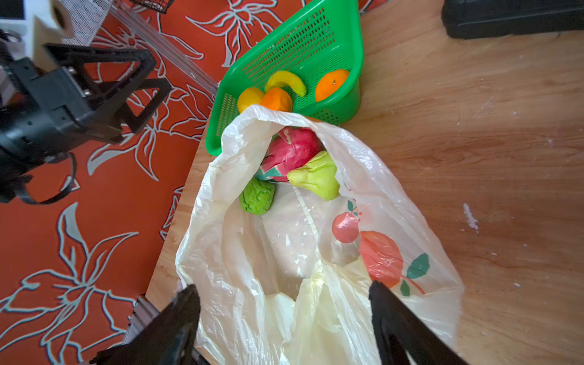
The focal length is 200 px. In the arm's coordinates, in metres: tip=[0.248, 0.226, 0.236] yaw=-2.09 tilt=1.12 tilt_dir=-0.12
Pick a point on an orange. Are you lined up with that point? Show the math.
Orange: pixel (331, 81)
Where the gripper would land, going straight down: (397, 296)
Offset right in the image ≈ -0.014 m
Offset up in the image ≈ 0.308 m
Image right, in the arm's axes = (cos(yaw), sin(yaw)) = (cos(-2.09), sin(-2.09)) = (-0.496, -0.868)
Image up, in the arm's axes = (-sin(yaw), cos(yaw)) = (0.868, -0.496)
Move = offset right × image right + offset up × image up = -0.014 × (-0.496, -0.868) + 0.308 × (0.868, -0.496) = (0.274, -0.141) m
Target = tip + move = (0.248, 0.226) + (0.274, -0.141) = (0.522, 0.085) m
Distance to move = √(0.274² + (-0.141)²) = 0.308 m
Lined up (within 0.02 m)? 0.308 ≥ 0.02, so no
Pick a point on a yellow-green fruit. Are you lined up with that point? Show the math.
Yellow-green fruit: pixel (313, 178)
Where the gripper would land, going straight down: (397, 296)
Offset right in the image ≈ -0.065 m
Offset up in the image ≈ 0.145 m
Image right, in the arm's axes = (cos(yaw), sin(yaw)) = (cos(-2.09), sin(-2.09)) = (-0.496, -0.868)
Image up, in the arm's axes = (-sin(yaw), cos(yaw)) = (0.868, -0.496)
Move = offset right × image right + offset up × image up = -0.065 × (-0.496, -0.868) + 0.145 × (0.868, -0.496) = (0.158, -0.015) m
Target = tip + move = (0.248, 0.226) + (0.158, -0.015) = (0.406, 0.211) m
Distance to move = √(0.158² + (-0.015)²) = 0.159 m
Lined up (within 0.02 m)? 0.159 ≥ 0.02, so no
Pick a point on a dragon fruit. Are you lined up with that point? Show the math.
Dragon fruit: pixel (295, 146)
Where the gripper would land, going straight down: (397, 296)
Offset right in the image ≈ -0.084 m
Offset up in the image ≈ 0.200 m
Image right, in the arm's axes = (cos(yaw), sin(yaw)) = (cos(-2.09), sin(-2.09)) = (-0.496, -0.868)
Image up, in the arm's axes = (-sin(yaw), cos(yaw)) = (0.868, -0.496)
Move = offset right × image right + offset up × image up = -0.084 × (-0.496, -0.868) + 0.200 × (0.868, -0.496) = (0.215, -0.026) m
Target = tip + move = (0.248, 0.226) + (0.215, -0.026) = (0.463, 0.200) m
Distance to move = √(0.215² + (-0.026)²) = 0.217 m
Lined up (within 0.02 m)? 0.217 ≥ 0.02, so no
